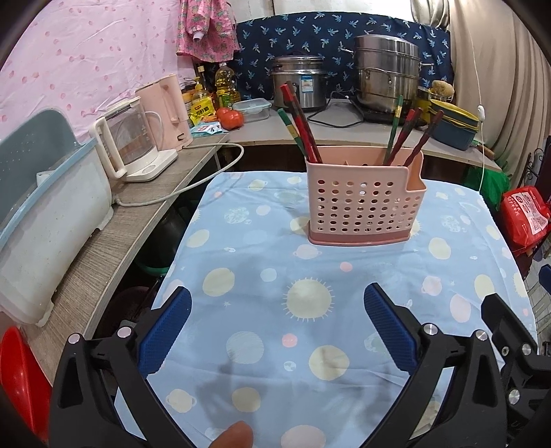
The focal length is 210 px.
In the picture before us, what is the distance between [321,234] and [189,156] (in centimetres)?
43.4

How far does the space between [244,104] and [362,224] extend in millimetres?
743

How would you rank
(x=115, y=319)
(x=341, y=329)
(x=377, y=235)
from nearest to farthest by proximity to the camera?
1. (x=341, y=329)
2. (x=377, y=235)
3. (x=115, y=319)

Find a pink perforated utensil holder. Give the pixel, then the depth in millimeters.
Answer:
(362, 203), 279 millimeters

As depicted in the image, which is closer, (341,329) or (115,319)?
(341,329)

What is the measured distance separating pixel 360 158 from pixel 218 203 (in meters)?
0.311

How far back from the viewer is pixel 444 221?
1.105 feet

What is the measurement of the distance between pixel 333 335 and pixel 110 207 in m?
0.508

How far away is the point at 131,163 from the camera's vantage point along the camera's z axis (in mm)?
451

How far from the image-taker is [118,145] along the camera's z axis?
41.0 cm

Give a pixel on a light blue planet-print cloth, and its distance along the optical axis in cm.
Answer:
[310,327], 24.6 cm

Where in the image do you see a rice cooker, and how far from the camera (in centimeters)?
(300,86), 73.4 centimeters

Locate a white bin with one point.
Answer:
(45, 224)

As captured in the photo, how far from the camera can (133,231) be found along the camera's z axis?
0.333m

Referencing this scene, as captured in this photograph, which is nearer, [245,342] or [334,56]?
[245,342]

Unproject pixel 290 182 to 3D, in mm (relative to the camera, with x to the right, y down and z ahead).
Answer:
(34, -95, 488)

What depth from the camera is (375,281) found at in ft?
0.915

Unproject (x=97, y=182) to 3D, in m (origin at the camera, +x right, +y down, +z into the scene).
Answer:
(-0.360, -0.082, 0.309)

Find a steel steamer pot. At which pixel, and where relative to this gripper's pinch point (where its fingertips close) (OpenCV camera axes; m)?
(386, 76), offset (0.399, -0.567, 0.421)

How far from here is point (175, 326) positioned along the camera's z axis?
87 millimetres

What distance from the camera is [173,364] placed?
0.216 m

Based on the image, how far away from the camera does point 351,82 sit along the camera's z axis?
0.928m
